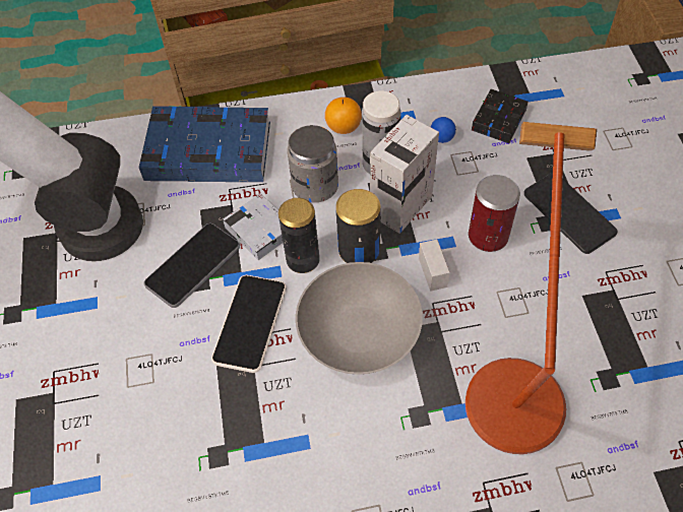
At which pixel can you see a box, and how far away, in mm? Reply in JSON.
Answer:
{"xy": [433, 265], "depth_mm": 1169}

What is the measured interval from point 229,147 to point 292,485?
0.576 meters

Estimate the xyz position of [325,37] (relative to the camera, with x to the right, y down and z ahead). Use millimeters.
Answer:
(-47, -656, 2331)

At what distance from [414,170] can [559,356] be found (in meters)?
0.349

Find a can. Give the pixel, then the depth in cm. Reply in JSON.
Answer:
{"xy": [358, 226], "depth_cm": 112.8}

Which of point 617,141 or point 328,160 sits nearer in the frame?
point 328,160

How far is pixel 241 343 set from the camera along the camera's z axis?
3.773 ft

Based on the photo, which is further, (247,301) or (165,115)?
(165,115)

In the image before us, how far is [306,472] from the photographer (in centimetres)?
105.1

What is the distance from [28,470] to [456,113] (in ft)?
2.939

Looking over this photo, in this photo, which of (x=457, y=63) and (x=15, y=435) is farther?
(x=457, y=63)

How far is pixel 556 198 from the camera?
903 mm

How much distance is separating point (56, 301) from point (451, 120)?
0.707 meters

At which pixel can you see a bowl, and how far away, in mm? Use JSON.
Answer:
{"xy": [359, 318], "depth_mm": 1171}

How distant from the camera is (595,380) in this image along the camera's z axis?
43.59 inches

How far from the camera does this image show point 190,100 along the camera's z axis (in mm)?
2579

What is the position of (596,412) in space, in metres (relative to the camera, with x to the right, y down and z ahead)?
(0.360, 0.222, 1.081)

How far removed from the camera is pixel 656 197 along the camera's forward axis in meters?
1.281

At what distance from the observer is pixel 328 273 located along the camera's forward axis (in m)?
1.170

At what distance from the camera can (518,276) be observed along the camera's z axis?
47.48 inches
